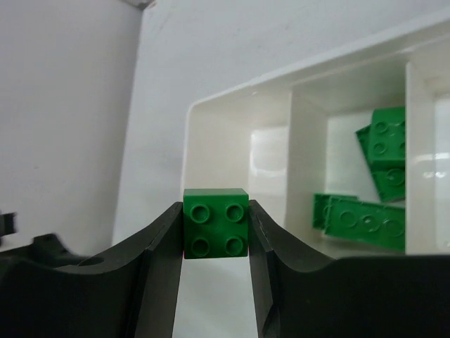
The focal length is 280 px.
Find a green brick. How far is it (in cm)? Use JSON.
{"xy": [370, 223], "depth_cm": 21.0}
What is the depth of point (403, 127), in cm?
19.2
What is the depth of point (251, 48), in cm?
37.3
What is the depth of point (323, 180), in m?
0.261
